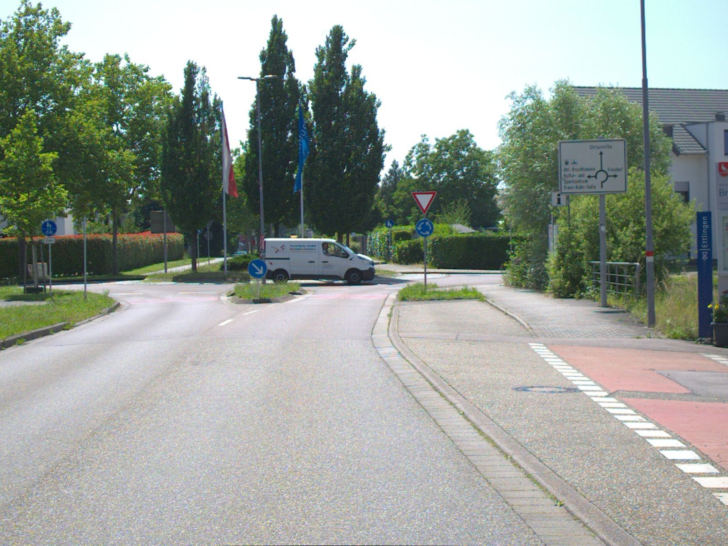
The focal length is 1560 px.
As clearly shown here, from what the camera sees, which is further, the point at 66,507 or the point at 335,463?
the point at 335,463

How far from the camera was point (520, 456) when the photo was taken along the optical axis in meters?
11.6

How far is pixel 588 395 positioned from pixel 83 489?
804cm

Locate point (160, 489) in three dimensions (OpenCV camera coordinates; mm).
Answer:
(-1304, 1378, 9979)

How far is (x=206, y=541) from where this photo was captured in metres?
8.15

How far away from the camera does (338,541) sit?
8.23 metres

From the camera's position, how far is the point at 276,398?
639 inches

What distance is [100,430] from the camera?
13318 mm

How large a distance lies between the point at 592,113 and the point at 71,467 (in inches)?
1627

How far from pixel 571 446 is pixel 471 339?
14.3 metres

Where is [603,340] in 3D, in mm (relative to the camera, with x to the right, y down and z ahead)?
(4108, 1152, 26843)

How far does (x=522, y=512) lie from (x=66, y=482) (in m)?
3.14

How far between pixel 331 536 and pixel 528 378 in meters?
10.8

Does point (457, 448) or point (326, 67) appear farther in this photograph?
point (326, 67)

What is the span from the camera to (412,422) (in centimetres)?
1401

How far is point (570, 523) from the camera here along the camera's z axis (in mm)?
8779

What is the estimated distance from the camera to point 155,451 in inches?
471

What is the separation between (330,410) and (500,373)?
4.88 m

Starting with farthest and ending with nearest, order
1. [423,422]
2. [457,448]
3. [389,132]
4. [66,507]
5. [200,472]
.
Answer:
[389,132] > [423,422] > [457,448] > [200,472] > [66,507]

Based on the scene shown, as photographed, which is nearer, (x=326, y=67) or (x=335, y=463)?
(x=335, y=463)

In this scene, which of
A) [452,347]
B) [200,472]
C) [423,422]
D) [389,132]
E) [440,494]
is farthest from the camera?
[389,132]

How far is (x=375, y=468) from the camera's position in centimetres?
1103

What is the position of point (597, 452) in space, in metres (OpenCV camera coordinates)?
(1.74, 1.33, 11.64)
